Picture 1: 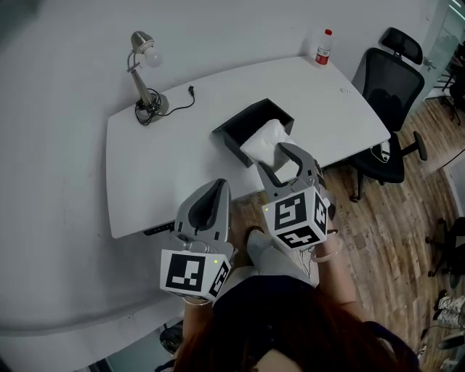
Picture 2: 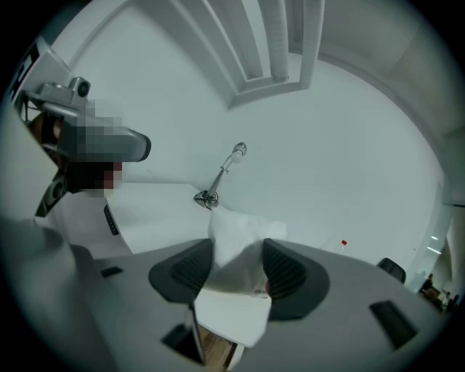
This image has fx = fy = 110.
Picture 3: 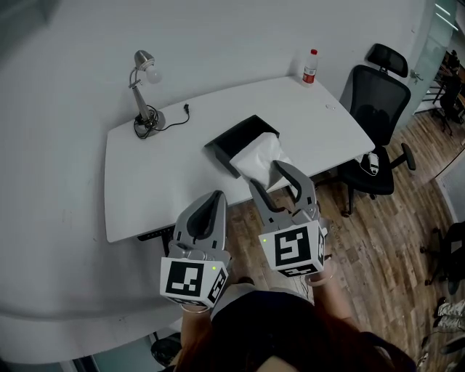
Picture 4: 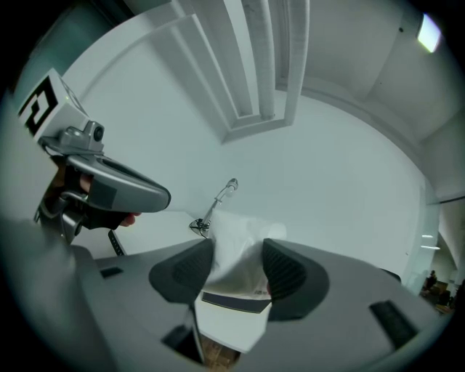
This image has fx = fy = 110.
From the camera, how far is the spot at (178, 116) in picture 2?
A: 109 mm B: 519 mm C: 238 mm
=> B
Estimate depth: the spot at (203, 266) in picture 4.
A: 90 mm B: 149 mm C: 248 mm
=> A
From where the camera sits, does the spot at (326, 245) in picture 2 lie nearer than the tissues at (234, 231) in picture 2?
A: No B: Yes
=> A
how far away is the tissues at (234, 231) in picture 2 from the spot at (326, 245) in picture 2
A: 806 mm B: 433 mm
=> A
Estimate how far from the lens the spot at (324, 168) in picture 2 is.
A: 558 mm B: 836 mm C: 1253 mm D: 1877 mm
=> A
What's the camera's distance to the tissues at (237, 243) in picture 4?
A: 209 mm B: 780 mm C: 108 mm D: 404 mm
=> C
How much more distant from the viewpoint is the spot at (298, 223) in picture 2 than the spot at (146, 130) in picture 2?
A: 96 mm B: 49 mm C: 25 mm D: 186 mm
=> D
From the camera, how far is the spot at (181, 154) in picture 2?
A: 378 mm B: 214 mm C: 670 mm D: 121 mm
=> C
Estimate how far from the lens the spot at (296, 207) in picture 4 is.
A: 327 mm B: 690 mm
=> B
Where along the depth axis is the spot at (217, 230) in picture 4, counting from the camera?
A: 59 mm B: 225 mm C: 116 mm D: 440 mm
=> C
